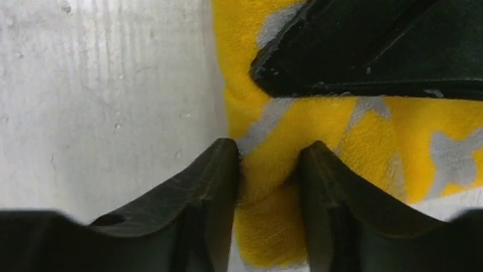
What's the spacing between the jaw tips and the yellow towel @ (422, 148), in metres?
approx. 0.074 metres
